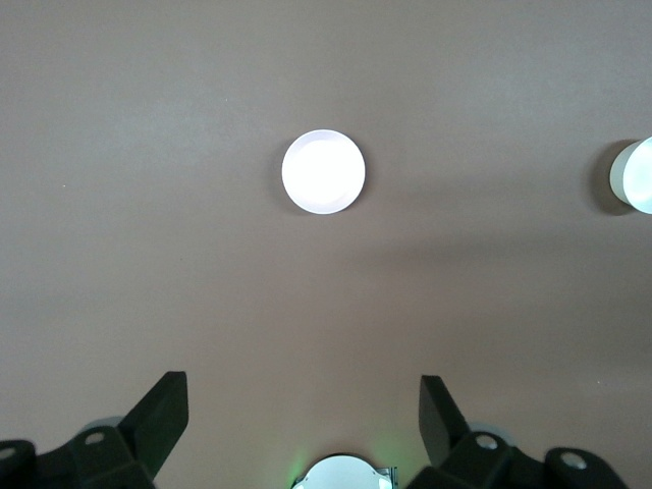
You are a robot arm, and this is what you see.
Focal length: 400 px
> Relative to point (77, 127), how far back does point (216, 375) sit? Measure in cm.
9 cm
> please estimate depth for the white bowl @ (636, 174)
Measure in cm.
56 cm
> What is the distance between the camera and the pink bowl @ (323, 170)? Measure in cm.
59 cm
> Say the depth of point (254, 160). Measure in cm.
60 cm
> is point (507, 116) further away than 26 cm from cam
yes
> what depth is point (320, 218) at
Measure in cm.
62 cm
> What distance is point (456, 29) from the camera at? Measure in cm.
56 cm
